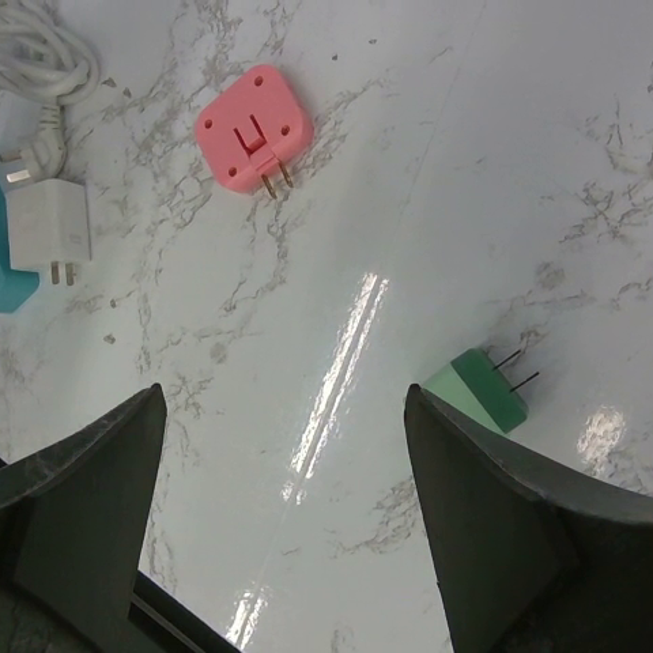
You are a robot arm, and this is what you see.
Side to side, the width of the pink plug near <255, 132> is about 6.6 centimeters.
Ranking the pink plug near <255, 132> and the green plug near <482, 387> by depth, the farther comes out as the pink plug.
